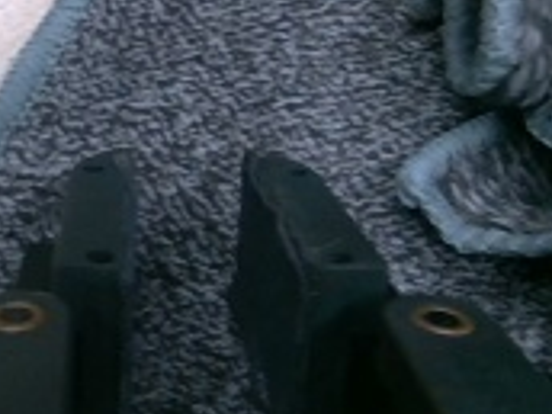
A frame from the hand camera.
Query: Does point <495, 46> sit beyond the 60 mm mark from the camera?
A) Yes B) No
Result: A)
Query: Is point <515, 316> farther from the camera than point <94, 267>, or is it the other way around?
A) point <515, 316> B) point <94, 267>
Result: A)
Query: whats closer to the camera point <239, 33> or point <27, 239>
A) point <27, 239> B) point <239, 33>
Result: A)
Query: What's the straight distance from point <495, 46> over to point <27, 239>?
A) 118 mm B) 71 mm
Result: B)
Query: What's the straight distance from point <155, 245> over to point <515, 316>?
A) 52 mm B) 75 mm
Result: A)
